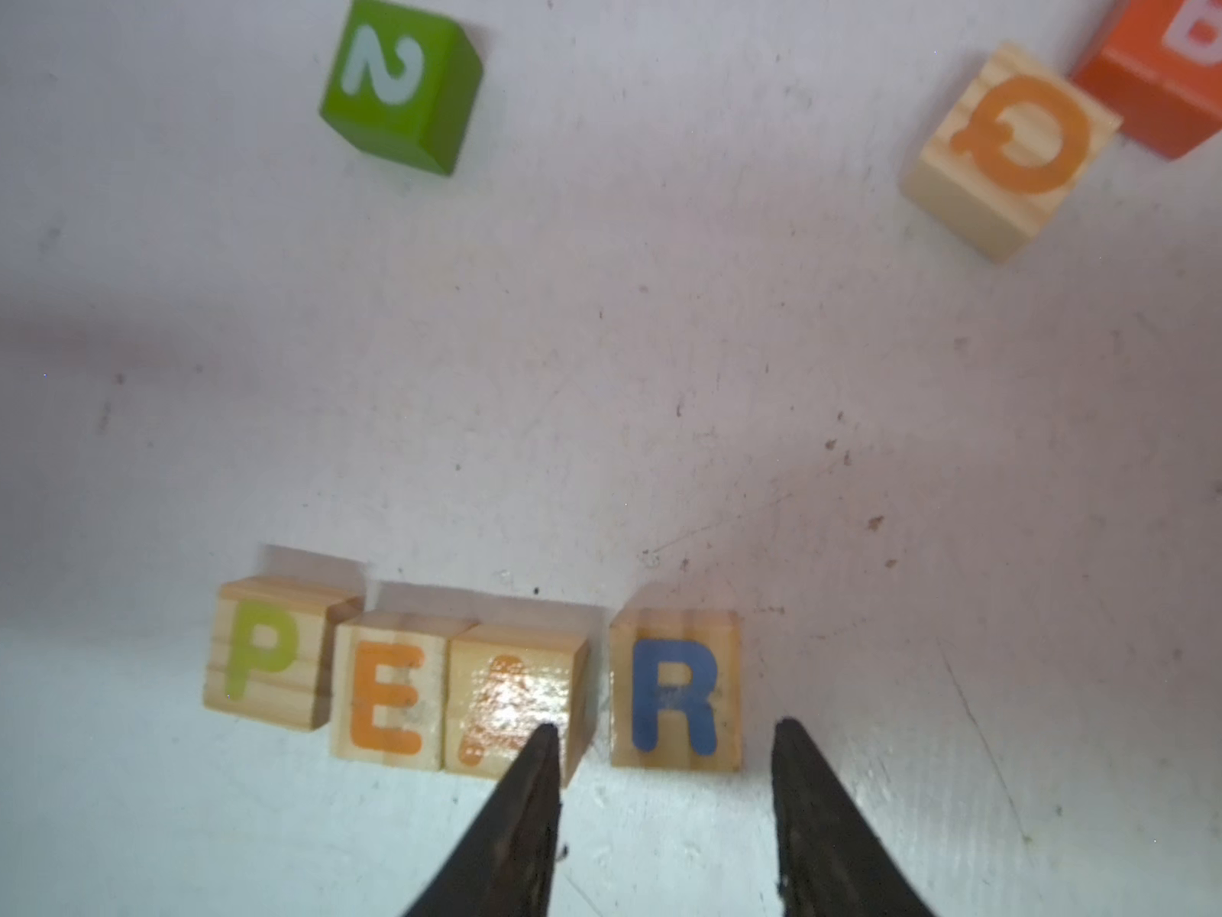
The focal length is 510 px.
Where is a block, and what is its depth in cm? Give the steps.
Location: (1010, 150)
Edge pixels: (951, 110), (1066, 196)
Size in the image = sqrt((1066 - 951)**2 + (196 - 110)**2) = 144 px
Real size ~ 3.0 cm
Distance from the camera = focal length * real size / size in the image = 510 * 3.0 / 144 = 10.6 cm
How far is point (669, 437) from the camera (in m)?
0.132
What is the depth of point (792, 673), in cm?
12.7
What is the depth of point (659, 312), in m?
0.134
